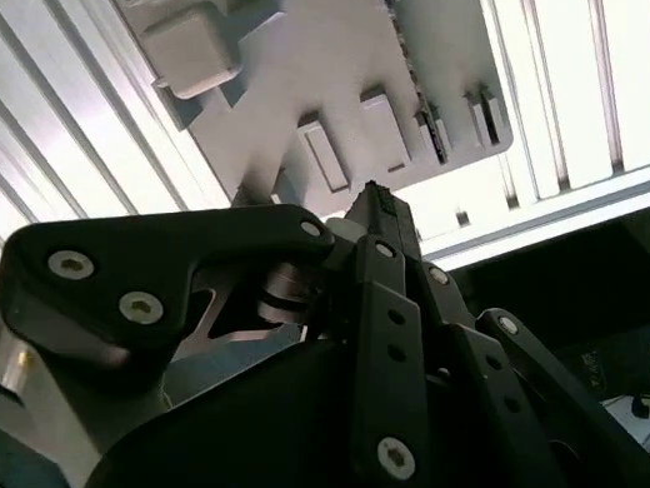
The ram at <425, 109> from the tray at <309, 41>, distance? Answer in a sentence.

The distance separating the ram at <425, 109> and the tray at <309, 41> is roughly 87 millimetres.

How far into the scene is the ram at <425, 109>, counting from the camera? Tell me briefly.

The ram at <425, 109> sits 327 millimetres from the camera.

How far is the table at <598, 66> away from the point at <261, 160>? Answer in a sentence.

In the real scene, the table at <598, 66> and the point at <261, 160> are separated by 237 millimetres, point to point.

Could you estimate how far the table at <598, 66> is from the camera? Answer in a sentence.

The table at <598, 66> appears at a camera distance of 319 millimetres.

